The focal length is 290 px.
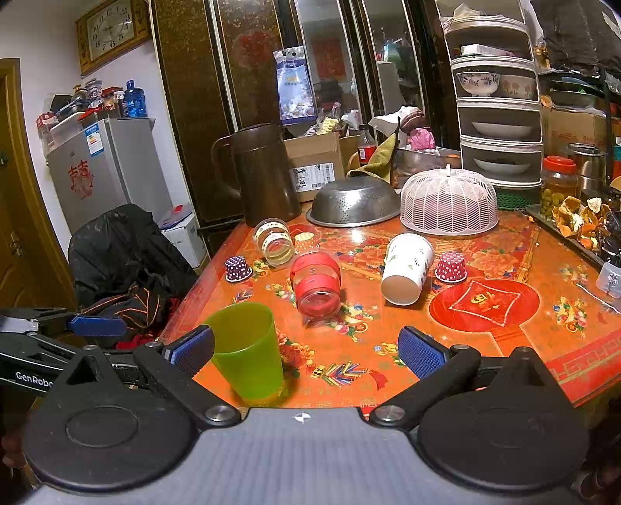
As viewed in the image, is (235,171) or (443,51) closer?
(235,171)

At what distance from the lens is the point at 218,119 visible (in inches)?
45.19

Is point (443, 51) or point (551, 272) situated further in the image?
point (443, 51)

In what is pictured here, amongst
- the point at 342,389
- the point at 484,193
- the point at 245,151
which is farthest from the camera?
the point at 245,151

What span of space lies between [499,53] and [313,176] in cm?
60.8

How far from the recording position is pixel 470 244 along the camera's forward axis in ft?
1.489

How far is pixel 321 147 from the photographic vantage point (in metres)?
0.772

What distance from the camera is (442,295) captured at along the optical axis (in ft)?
1.156

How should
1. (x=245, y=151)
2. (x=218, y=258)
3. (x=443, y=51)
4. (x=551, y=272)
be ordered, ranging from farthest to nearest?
(x=443, y=51)
(x=245, y=151)
(x=218, y=258)
(x=551, y=272)

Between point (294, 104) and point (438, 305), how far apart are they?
40.76 inches

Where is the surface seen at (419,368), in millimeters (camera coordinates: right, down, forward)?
(46, 45, 106)

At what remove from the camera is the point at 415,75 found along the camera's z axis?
1054 millimetres

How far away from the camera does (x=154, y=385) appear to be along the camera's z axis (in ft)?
0.215

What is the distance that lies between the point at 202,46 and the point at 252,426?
4.698ft

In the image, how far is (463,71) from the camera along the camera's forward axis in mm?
473

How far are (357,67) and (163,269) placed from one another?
3.939 ft

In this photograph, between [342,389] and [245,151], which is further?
[245,151]

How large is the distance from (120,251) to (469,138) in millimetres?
1256

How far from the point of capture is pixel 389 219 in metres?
0.617

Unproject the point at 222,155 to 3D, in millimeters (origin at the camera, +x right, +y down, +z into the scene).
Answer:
(-211, -261, 676)

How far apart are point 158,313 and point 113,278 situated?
0.854 ft

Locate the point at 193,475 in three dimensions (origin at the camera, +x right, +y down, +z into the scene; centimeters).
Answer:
(-2.0, 3.7, 3.7)

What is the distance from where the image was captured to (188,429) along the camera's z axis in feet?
0.154
